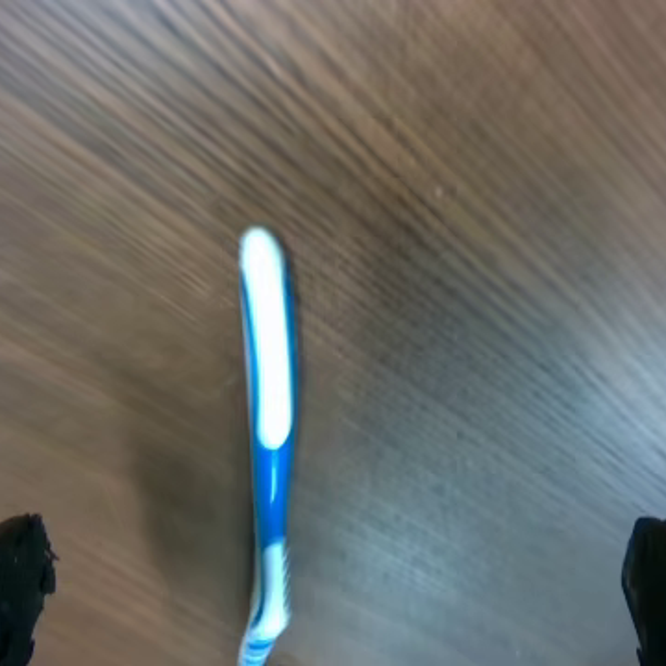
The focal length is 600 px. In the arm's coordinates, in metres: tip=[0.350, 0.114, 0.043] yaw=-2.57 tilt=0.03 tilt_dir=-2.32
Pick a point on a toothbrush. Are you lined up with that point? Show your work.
Toothbrush: at (267, 306)
Going straight down, the gripper lands at: (328, 374)
Offset right in the image ≈ -0.014 m
Offset up in the image ≈ 0.021 m
Image right, in the arm's axes = (cos(yaw), sin(yaw)) = (cos(-2.57), sin(-2.57)) = (-0.841, -0.541)
Image up, in the arm's axes = (-sin(yaw), cos(yaw)) = (0.541, -0.841)
Move = offset right × image right + offset up × image up = -0.014 × (-0.841, -0.541) + 0.021 × (0.541, -0.841) = (0.023, -0.010) m
Target = tip + move = (0.350, 0.114) + (0.023, -0.010) = (0.373, 0.104) m
Distance to move = √(0.023² + (-0.010)²) = 0.025 m
Lined up (within 0.02 m)? 0.025 ≥ 0.02, so no
